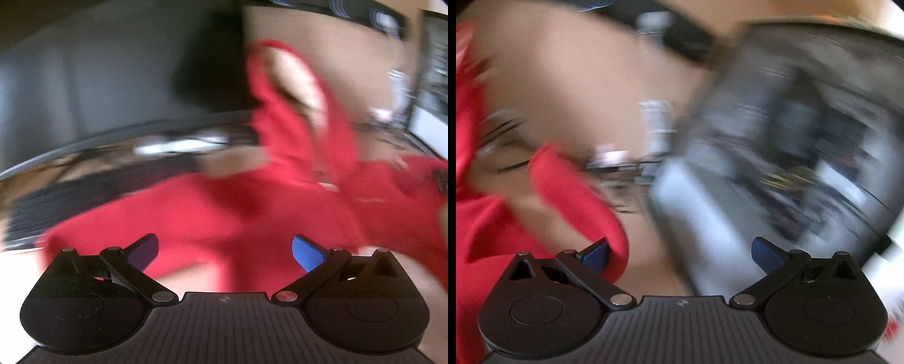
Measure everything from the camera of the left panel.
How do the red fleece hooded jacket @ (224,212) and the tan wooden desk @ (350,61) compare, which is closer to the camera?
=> red fleece hooded jacket
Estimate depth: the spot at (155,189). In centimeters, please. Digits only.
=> 29.5
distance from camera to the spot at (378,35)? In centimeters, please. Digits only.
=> 32.2
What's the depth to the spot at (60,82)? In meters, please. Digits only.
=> 0.235
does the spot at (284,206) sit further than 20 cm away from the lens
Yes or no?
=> Yes.
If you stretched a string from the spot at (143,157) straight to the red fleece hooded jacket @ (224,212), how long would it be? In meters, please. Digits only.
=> 0.251
